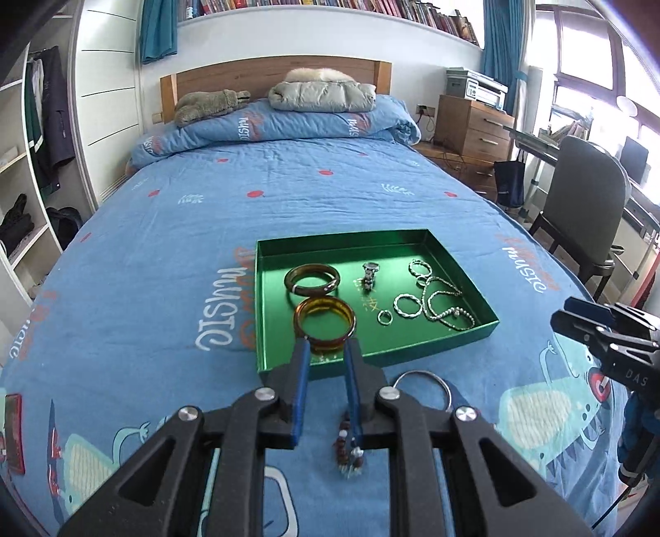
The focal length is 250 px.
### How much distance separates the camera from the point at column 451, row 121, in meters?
Its depth is about 1.437 meters.

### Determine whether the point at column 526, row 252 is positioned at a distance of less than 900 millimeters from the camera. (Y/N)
Y

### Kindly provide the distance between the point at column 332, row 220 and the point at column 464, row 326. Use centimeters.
Around 31.7 centimeters, point to point.

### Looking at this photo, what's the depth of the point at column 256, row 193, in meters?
0.598 meters or so.

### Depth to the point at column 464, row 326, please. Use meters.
It's roughly 0.304 meters from the lens.

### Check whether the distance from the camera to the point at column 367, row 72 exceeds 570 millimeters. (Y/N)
Y

